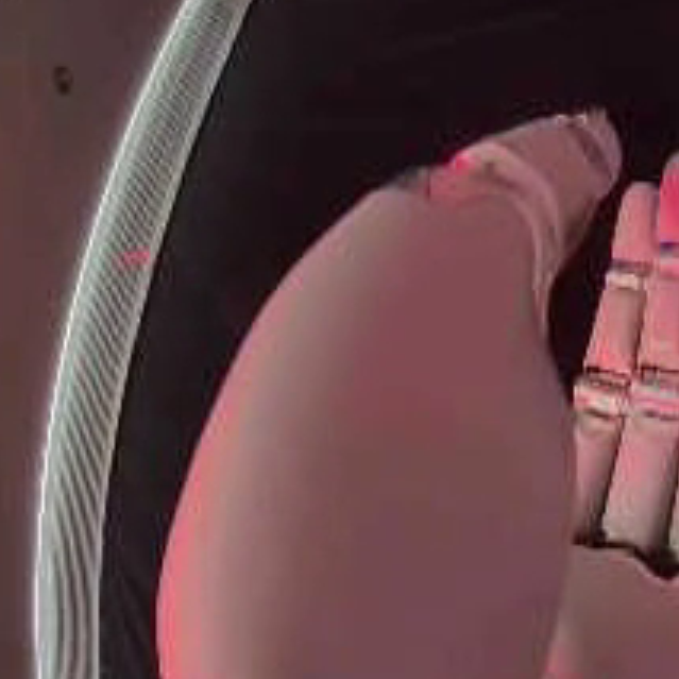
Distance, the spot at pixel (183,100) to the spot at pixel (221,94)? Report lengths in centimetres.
About 17 cm.
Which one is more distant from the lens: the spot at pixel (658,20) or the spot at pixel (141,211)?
Probably the spot at pixel (141,211).
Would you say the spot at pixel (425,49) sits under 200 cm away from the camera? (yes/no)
yes
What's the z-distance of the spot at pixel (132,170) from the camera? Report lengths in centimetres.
About 149 cm.
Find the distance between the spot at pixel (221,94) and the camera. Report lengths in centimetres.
Approximately 145 cm.
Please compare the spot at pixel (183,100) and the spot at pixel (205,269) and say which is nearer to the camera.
Pretty sure it's the spot at pixel (205,269).
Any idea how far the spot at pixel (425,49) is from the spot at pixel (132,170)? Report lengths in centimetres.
Around 114 cm, point to point.
